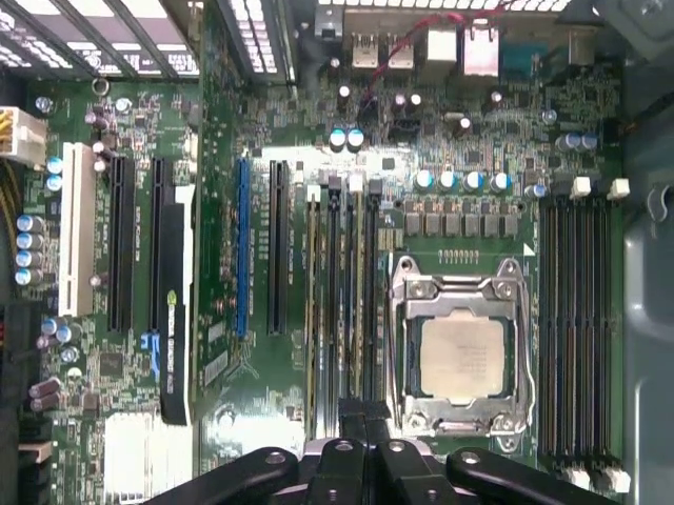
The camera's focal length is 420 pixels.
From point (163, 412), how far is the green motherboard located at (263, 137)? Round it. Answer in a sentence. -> The distance separating point (163, 412) and the green motherboard located at (263, 137) is roughly 0.14 m.
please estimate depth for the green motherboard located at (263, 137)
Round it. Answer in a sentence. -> The distance from the camera to the green motherboard located at (263, 137) comes out to 0.22 m.
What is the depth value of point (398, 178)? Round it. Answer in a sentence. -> Seen from the camera, point (398, 178) lies at a depth of 0.22 m.
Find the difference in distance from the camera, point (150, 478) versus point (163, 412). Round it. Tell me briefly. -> The extra depth of point (150, 478) over point (163, 412) is 0.05 m.
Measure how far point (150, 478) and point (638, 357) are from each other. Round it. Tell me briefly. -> The 3D distance between point (150, 478) and point (638, 357) comes to 0.26 m.
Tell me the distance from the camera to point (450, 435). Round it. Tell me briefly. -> The distance between the lens and point (450, 435) is 0.22 m.
